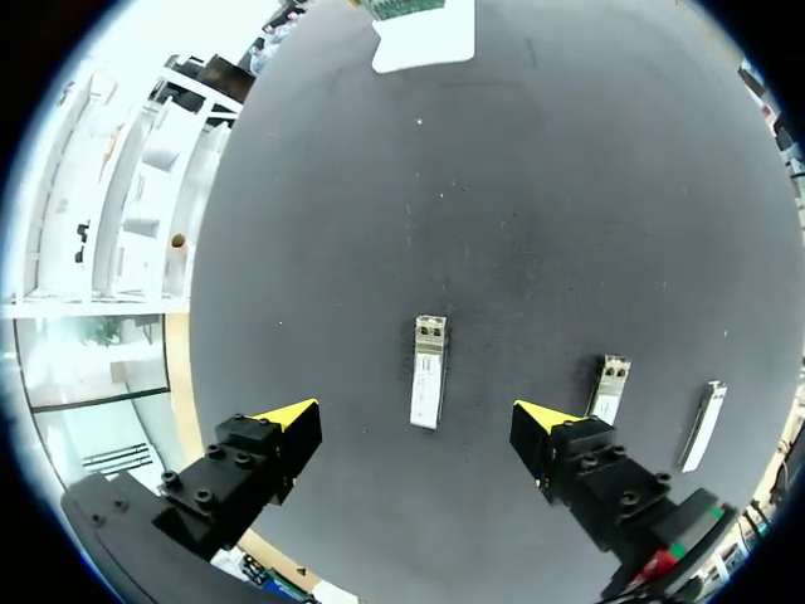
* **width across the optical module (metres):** 0.016
